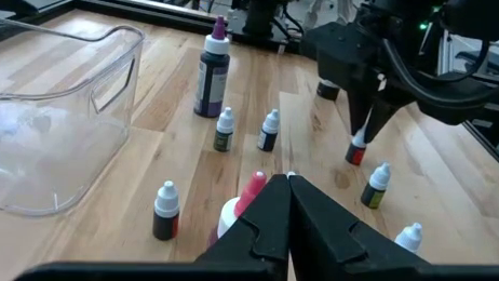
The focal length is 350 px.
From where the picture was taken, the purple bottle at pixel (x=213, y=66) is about 398 mm away.
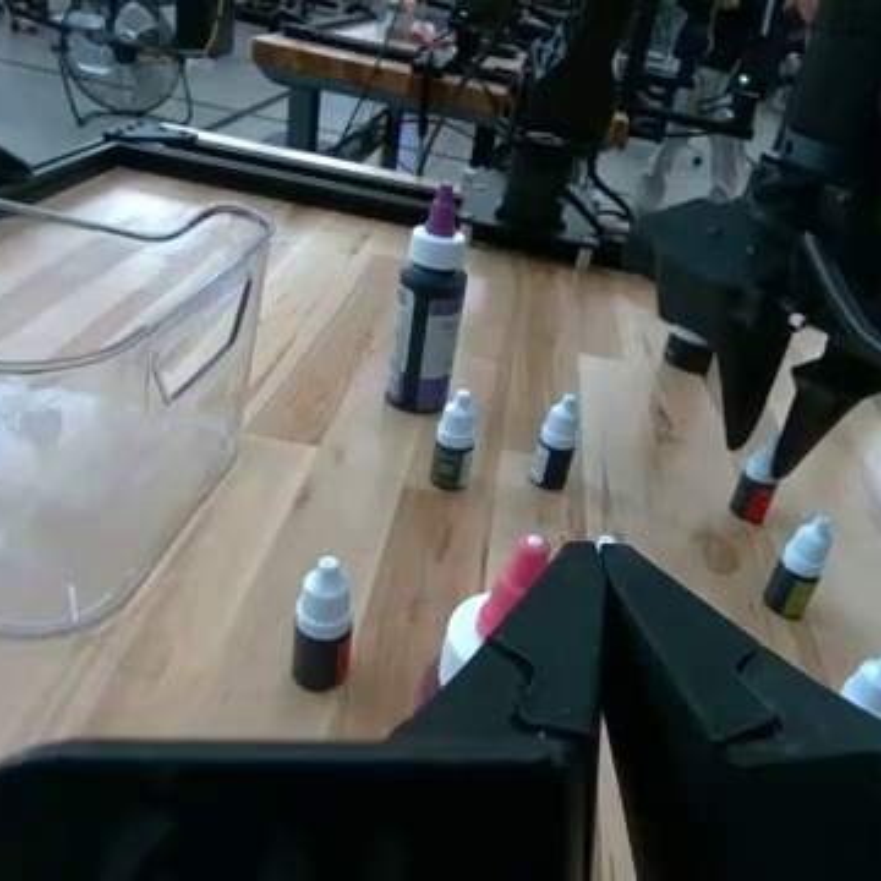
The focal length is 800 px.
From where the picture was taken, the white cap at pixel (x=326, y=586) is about 247 mm away.
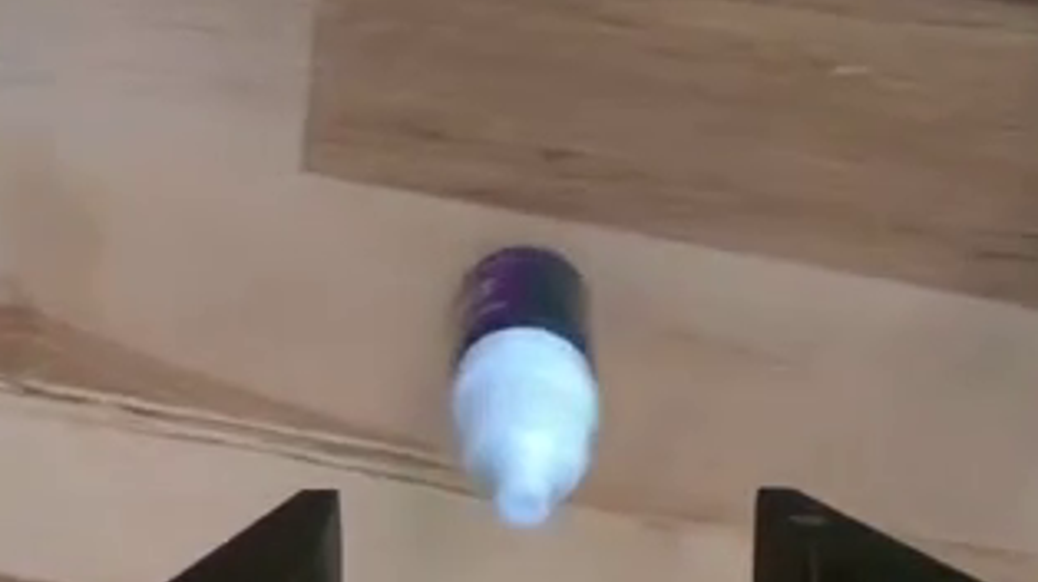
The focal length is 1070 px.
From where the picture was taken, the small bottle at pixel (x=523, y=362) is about 128 mm away.
